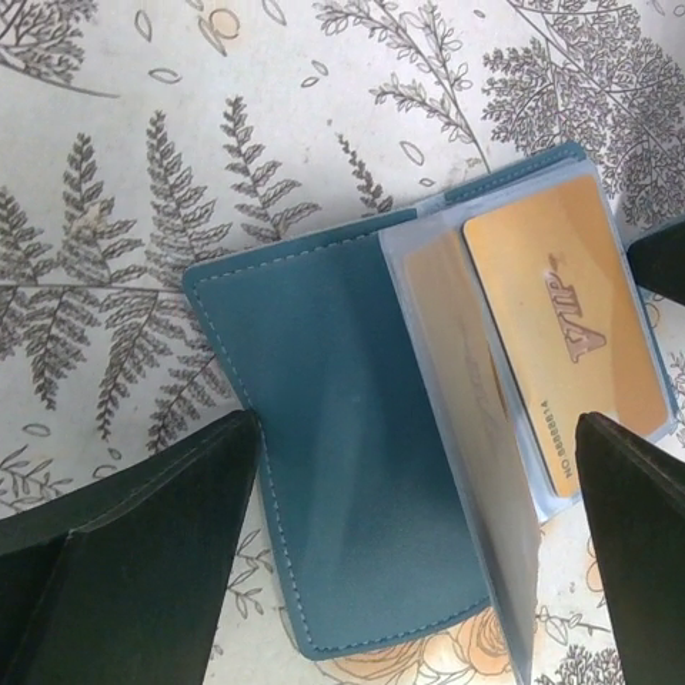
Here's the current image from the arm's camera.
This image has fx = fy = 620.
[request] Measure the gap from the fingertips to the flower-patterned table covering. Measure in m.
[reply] 0.10 metres.
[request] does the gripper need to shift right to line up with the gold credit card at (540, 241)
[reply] Yep.
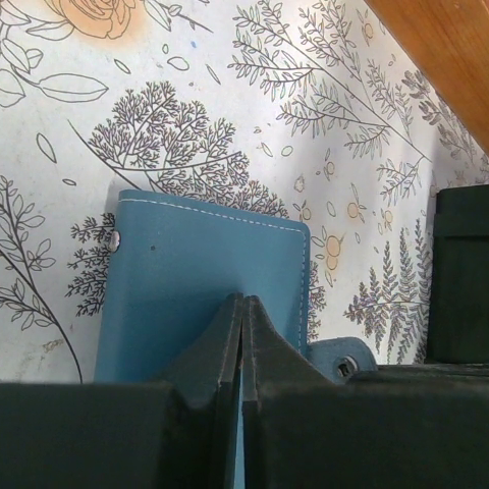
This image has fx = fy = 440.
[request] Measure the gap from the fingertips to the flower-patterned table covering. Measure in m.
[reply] 0.09 metres.
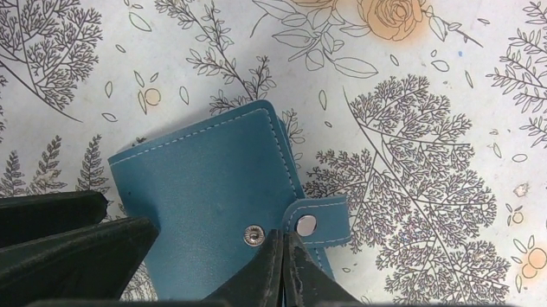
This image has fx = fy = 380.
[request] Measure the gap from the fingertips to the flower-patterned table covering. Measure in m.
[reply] 0.11 metres.
